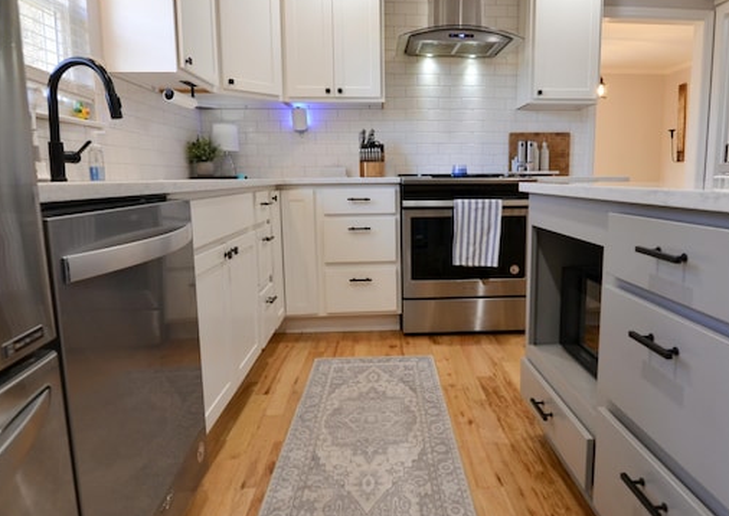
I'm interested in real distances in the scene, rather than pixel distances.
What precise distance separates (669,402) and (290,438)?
1266 millimetres

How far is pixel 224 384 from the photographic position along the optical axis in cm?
159

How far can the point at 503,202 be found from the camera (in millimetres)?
2481

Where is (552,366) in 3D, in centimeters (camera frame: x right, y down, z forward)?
(64, 36, 139)

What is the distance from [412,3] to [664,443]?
10.1ft

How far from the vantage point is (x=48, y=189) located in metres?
0.68

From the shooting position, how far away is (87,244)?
755 mm

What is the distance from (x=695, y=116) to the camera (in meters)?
3.17

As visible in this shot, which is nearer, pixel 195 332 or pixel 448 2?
pixel 195 332

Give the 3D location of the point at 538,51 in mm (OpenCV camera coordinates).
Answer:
(1209, -1440, 2746)

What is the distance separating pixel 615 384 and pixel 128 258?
1141 mm

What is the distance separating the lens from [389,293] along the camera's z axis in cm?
265

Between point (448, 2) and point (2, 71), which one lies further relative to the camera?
point (448, 2)

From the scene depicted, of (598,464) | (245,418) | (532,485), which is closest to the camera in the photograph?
(598,464)

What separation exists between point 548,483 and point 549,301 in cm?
61

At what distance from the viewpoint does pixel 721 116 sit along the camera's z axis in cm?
303

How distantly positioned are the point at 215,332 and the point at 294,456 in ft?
1.72

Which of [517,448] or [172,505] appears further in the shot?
[517,448]

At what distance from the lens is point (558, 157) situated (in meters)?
3.13

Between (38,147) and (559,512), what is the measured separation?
2119 mm

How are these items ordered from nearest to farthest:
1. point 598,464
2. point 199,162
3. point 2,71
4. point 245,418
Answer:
point 2,71, point 598,464, point 245,418, point 199,162

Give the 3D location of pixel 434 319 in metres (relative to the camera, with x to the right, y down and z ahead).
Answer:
(0.45, 0.38, 2.64)

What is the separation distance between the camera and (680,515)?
0.77m
